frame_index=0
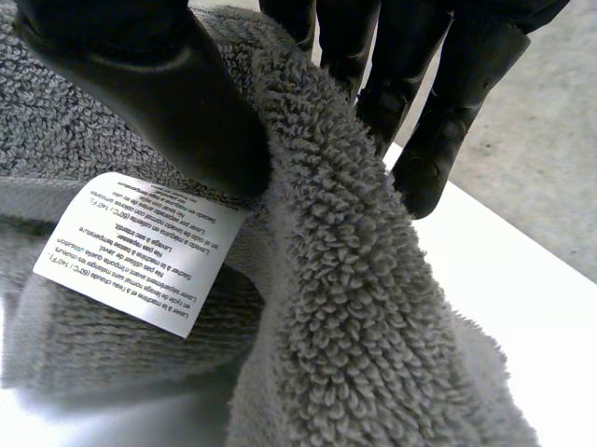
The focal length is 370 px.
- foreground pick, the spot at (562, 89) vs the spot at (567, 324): the spot at (567, 324)
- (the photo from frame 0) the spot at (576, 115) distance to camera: 19.3 inches
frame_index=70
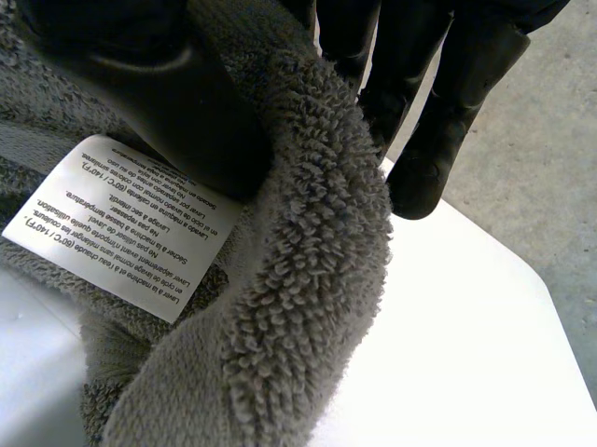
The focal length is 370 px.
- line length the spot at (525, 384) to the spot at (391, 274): 5.5 inches
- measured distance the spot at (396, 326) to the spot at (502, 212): 16.1 inches
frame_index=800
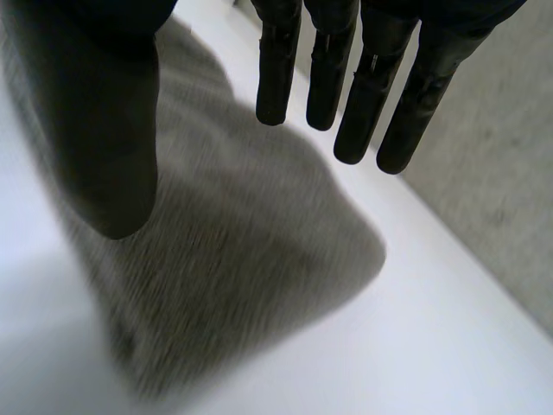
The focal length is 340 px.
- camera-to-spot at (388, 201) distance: 19.8 inches
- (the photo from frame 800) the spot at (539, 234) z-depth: 20.3 inches
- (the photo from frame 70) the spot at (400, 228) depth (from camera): 15.4 inches
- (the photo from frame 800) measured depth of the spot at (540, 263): 20.4 inches
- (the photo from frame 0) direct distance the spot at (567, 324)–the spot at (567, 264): 9.1 inches
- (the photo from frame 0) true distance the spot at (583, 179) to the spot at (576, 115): 3.4 inches
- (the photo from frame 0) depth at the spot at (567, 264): 20.8 inches
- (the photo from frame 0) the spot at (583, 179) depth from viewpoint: 19.7 inches
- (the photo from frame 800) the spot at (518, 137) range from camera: 20.7 inches
